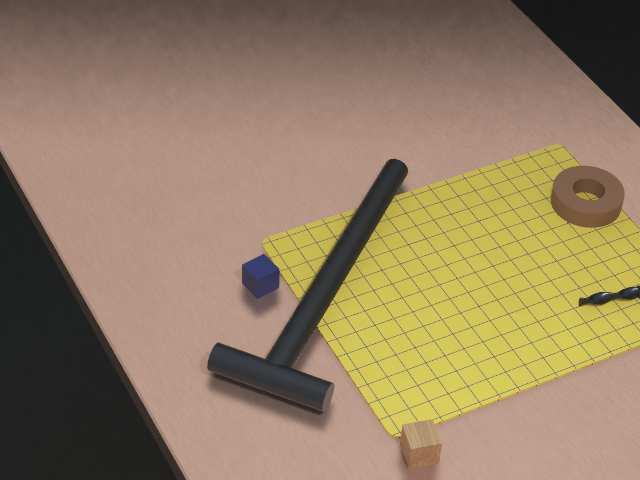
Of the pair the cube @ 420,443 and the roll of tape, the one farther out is the roll of tape.
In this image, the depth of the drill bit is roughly 1.4 metres.
